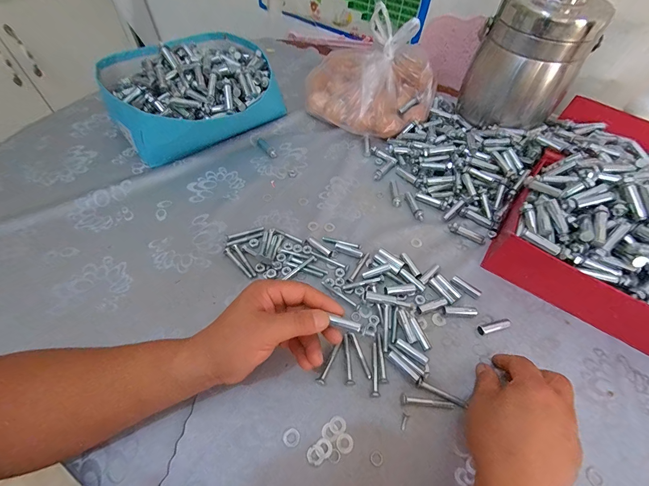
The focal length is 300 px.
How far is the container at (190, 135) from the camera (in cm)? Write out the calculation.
Opposite edges: (111, 119), (265, 56)
Actual size ~ 30.1 cm
Size in pixels = sqrt((265 - 111)**2 + (119 - 56)**2) = 166 px
Depth = focal length * actual size / size in pixels = 300 * 30.1 / 166 = 54.4 cm
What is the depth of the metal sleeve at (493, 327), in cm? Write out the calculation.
Opposite edges: (477, 331), (511, 322)
Actual size ~ 4.2 cm
Size in pixels = sqrt((511 - 477)**2 + (331 - 322)**2) = 35 px
Depth = focal length * actual size / size in pixels = 300 * 4.2 / 35 = 36.0 cm
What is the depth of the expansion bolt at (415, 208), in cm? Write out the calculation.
Opposite edges: (405, 192), (422, 221)
Actual size ~ 5.2 cm
Size in pixels = sqrt((422 - 405)**2 + (221 - 192)**2) = 34 px
Depth = focal length * actual size / size in pixels = 300 * 5.2 / 34 = 45.9 cm
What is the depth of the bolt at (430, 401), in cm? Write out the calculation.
Opposite edges: (400, 399), (454, 408)
Actual size ~ 5.7 cm
Size in pixels = sqrt((454 - 400)**2 + (408 - 399)**2) = 55 px
Depth = focal length * actual size / size in pixels = 300 * 5.7 / 55 = 31.1 cm
